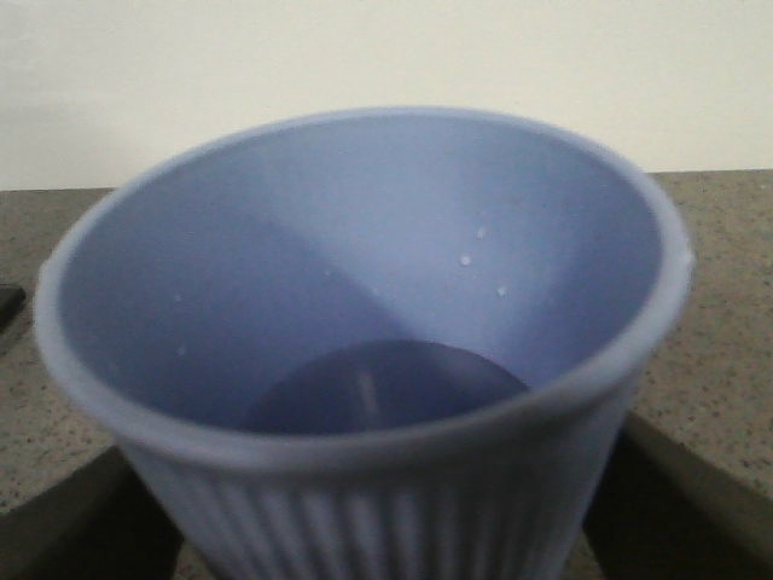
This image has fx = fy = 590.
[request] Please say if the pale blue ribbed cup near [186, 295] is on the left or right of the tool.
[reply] In the photo, the pale blue ribbed cup near [186, 295] is found to the left of the gripper.
